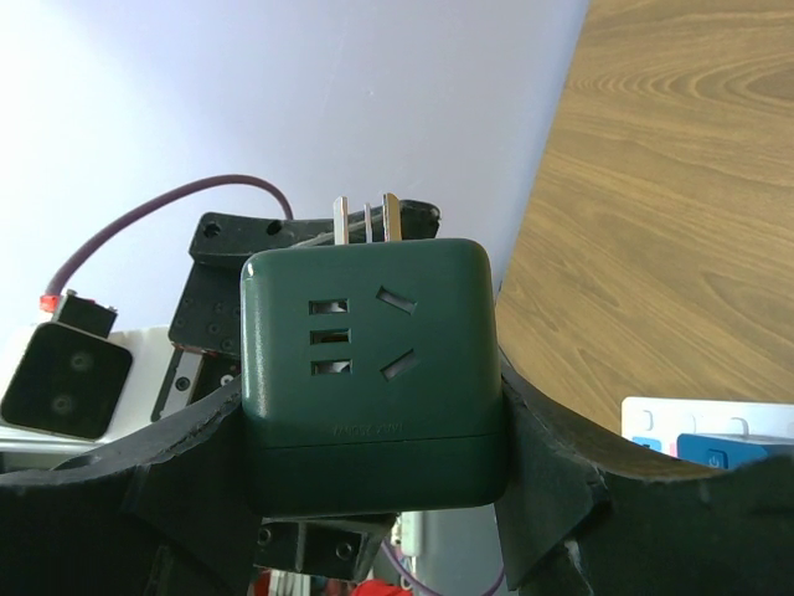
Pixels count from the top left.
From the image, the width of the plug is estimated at 0.052 metres.
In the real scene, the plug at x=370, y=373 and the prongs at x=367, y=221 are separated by 0.066 metres, point to point.
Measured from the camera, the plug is 0.098 metres away.
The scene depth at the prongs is 0.151 metres.
